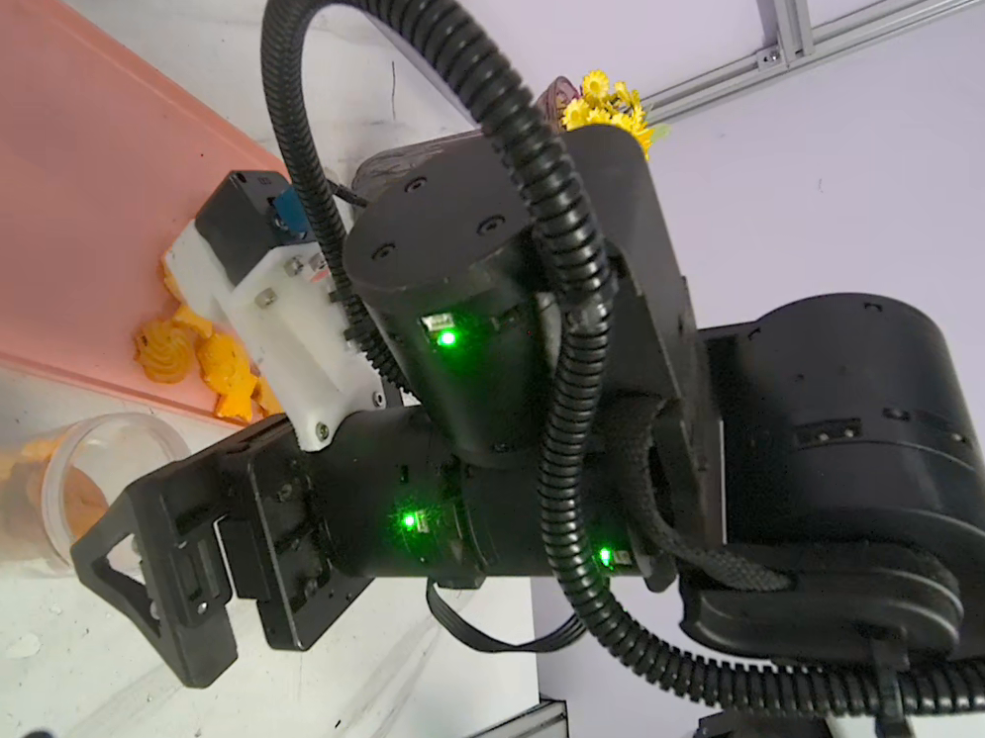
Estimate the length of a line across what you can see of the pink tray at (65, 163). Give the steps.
Actual size ≈ 21.8 cm
Edges: (34, 373), (124, 48)
Size in pixels = √((124 − 34)² + (373 − 48)²) = 337 px
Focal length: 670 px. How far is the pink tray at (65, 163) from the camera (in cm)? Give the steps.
Distance from the camera = focal length × actual size / size in pixels = 670 × 21.8 / 337 = 43.3 cm
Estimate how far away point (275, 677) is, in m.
0.485
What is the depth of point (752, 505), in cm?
16.8
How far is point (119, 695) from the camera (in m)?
0.387
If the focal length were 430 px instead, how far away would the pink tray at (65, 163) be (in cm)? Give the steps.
Distance from the camera = focal length × actual size / size in pixels = 430 × 21.8 / 337 = 27.8 cm
